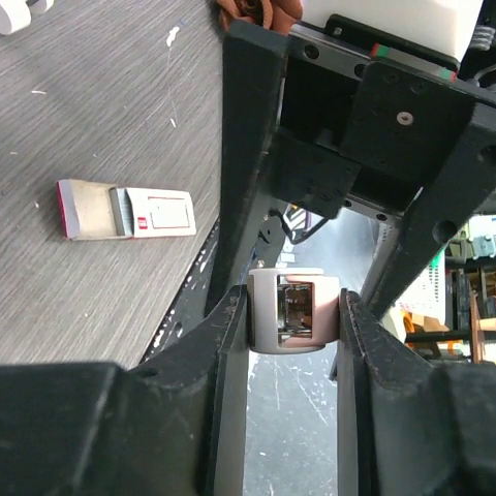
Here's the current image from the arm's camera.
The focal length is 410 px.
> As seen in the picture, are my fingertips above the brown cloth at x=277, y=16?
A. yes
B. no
B.
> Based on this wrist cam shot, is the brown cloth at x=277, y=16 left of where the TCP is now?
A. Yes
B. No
A.
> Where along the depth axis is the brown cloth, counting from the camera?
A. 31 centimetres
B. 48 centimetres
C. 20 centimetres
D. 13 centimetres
B.
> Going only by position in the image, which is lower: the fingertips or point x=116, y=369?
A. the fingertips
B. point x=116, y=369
B.
